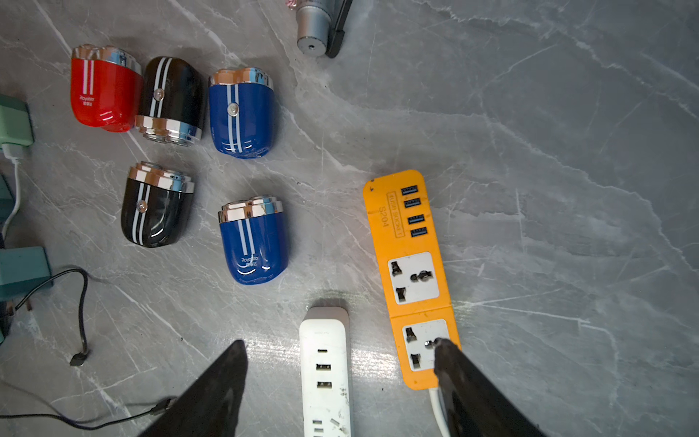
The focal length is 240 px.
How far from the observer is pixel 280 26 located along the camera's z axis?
23.5 centimetres

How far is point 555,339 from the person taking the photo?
0.21 m

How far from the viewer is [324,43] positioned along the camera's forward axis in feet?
0.66

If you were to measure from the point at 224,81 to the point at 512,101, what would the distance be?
0.809ft

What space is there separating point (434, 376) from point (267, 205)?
184mm

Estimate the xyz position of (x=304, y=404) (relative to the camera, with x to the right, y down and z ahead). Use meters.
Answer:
(-0.032, 0.152, 0.209)

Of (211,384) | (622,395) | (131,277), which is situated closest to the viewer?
(211,384)

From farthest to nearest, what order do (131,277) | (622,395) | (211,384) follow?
1. (131,277)
2. (622,395)
3. (211,384)

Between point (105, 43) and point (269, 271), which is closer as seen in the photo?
point (269, 271)

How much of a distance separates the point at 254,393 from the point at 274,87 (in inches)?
10.96

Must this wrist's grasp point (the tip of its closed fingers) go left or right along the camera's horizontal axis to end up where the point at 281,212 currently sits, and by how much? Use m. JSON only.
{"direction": "left", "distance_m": 0.053}

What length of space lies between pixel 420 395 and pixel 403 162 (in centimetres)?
19.8

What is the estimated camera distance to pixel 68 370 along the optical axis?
0.868 ft

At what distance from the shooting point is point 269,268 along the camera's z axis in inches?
8.16

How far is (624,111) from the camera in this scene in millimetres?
202

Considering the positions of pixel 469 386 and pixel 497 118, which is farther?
pixel 497 118

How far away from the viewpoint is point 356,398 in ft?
0.75

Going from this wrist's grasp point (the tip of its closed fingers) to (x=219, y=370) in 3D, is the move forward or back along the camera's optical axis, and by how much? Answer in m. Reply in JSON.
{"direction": "back", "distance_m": 0.017}

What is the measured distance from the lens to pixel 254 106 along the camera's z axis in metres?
0.21

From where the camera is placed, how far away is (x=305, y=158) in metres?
0.23

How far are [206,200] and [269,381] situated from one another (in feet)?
0.58

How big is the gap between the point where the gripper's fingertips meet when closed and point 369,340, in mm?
146

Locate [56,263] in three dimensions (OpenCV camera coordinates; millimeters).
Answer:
(-310, 51, 266)

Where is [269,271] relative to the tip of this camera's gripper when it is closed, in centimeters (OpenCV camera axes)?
(-6.2, -0.5, 11.3)

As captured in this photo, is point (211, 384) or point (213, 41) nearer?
point (211, 384)

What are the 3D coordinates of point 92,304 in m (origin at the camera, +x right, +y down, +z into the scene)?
(-0.265, 0.091, 0.261)

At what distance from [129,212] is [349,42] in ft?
0.81
